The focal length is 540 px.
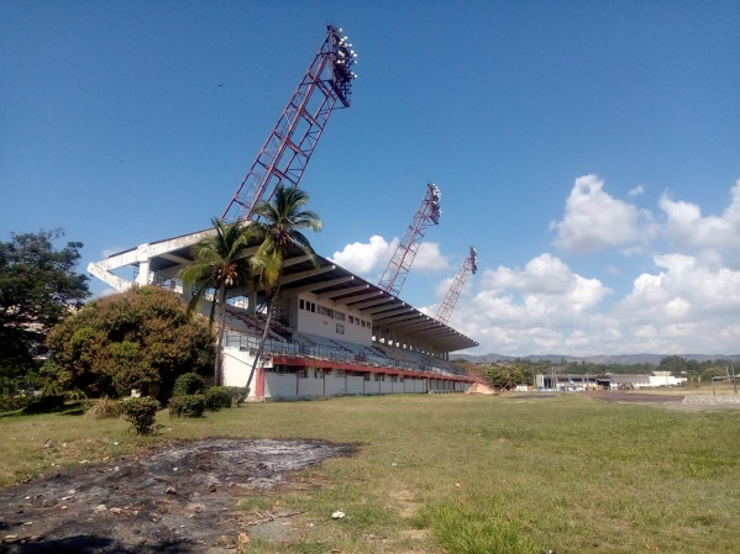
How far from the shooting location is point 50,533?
6.47m

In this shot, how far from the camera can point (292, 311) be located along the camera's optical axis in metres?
53.3

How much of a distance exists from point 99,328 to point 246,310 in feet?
80.3

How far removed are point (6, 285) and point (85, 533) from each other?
105 ft

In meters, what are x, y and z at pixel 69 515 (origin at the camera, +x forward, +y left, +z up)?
(7.32, 4.04, -3.21)

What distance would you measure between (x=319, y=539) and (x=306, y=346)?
1510 inches

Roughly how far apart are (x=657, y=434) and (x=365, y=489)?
10590mm

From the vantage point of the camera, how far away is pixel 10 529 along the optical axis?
6.62 metres

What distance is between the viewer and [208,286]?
3263 centimetres

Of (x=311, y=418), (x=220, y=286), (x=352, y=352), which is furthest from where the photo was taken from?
(x=352, y=352)

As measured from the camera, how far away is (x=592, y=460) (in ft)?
37.5

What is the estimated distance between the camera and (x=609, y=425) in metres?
18.7

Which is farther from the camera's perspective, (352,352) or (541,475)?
(352,352)

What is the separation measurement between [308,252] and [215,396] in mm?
12637

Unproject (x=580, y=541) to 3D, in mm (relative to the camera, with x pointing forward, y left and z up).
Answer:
(6005, -2319, -2922)

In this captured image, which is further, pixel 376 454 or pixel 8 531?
pixel 376 454

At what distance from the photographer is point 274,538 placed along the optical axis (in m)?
6.31

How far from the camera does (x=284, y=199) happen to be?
3444cm

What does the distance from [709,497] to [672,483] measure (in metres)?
1.20

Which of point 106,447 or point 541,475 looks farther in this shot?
point 106,447

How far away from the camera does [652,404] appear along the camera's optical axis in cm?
3198

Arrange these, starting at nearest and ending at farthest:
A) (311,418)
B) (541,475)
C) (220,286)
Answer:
(541,475)
(311,418)
(220,286)

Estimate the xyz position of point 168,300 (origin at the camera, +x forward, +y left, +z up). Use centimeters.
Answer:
(3065, 1135, -133)
